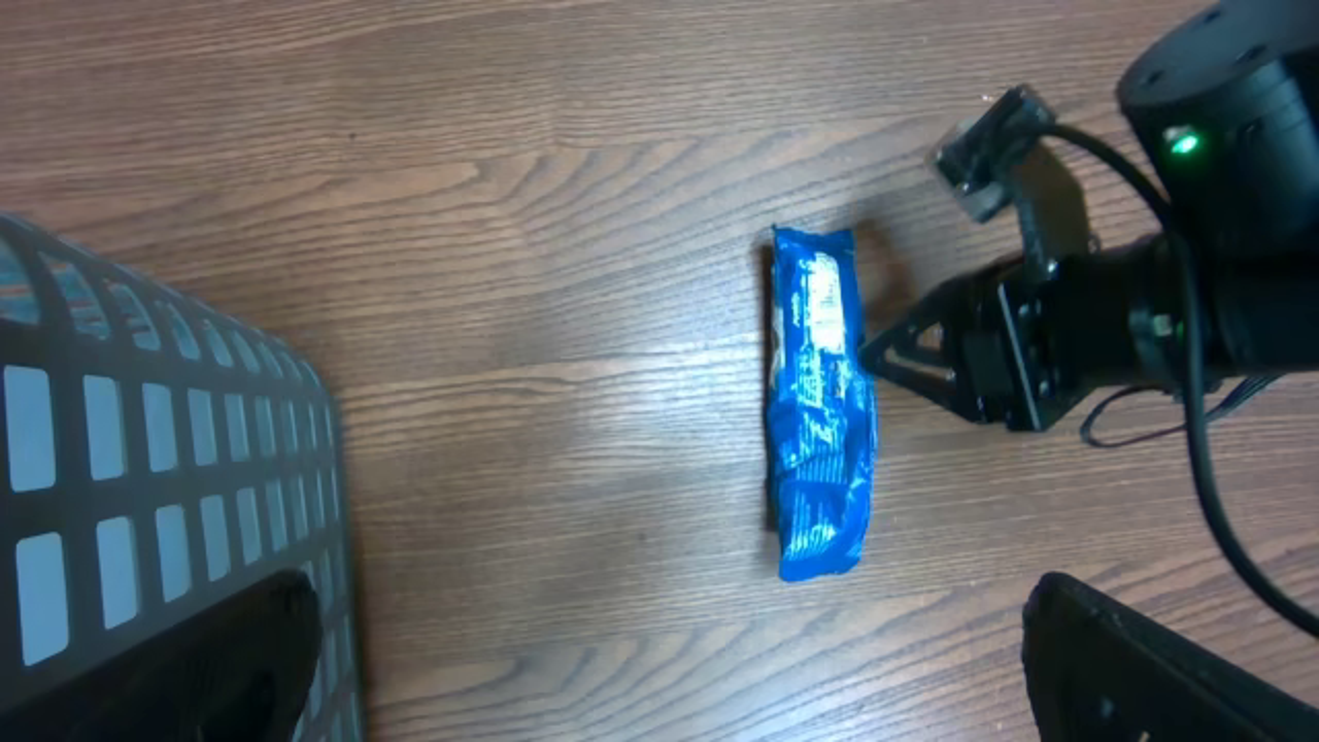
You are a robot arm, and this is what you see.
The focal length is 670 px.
width (the blue bar wrapper) (inches) ... 2.3
camera range to the white barcode label (inches) ... 14.4
the blue bar wrapper long side (inches) ... 7.3
